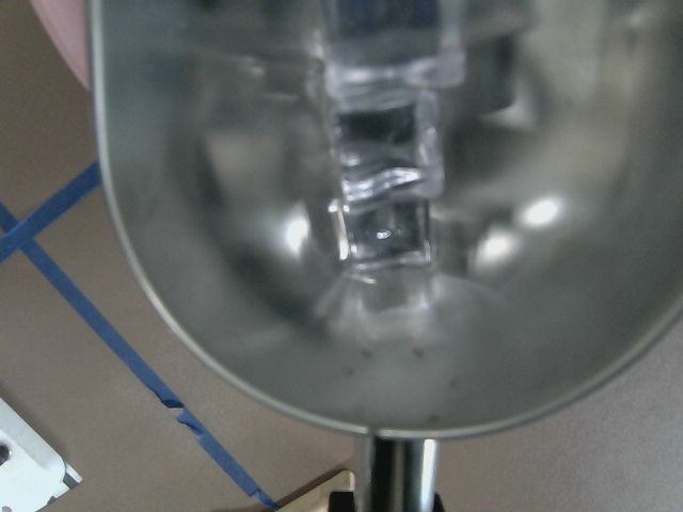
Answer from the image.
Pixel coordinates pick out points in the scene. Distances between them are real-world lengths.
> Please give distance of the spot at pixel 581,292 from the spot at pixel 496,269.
0.9 inches
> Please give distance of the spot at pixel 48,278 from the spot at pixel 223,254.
6.7 inches
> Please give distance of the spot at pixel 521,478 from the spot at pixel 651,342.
7.9 inches
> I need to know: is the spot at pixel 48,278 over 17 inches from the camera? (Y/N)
N
